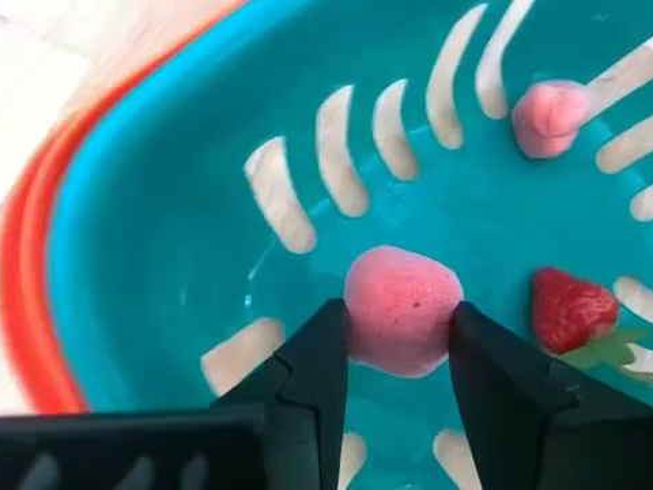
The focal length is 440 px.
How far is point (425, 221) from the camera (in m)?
0.183
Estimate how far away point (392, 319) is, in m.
0.100
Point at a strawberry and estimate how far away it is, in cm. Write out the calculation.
Location: (574, 308)
Edge pixels: (575, 278), (575, 349)
Apparent size = 349 - 278 = 71 px
Physical size ≈ 2.7 cm
Distance = focal length * physical size / apparent size = 440 * 2.7 / 71 = 16.7 cm
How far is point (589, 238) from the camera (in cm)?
19.5
